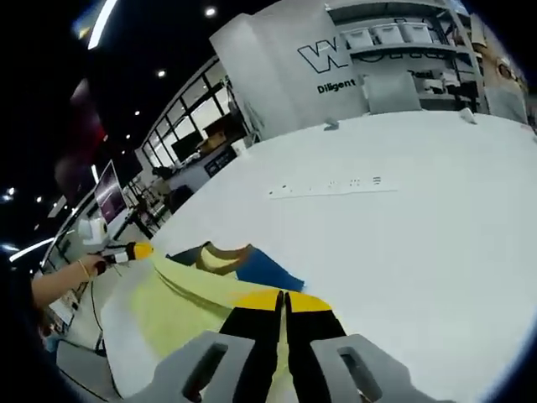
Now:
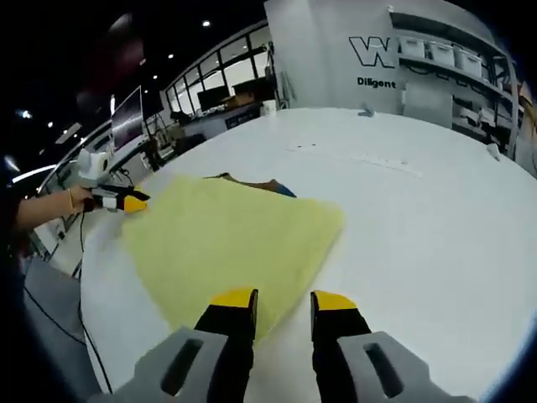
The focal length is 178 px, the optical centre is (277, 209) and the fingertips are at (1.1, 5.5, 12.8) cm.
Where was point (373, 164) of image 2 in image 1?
[347, 194]
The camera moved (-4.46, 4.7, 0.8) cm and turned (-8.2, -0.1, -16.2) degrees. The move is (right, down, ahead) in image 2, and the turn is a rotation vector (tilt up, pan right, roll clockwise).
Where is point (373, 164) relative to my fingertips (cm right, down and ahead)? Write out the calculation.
Match in image 1: (347, 194)
Lens distortion: too large to triangulate
Depth by eye ≈ 28.1 cm
Right of the camera ≈ 17.4 cm
Down from the camera ≈ -8.1 cm
Offset = (right, down, depth) - fingertips = (17.4, -8.1, 28.1) - (1.1, 5.5, 12.8) = (16.3, -13.6, 15.3) cm
Between the fingers? no
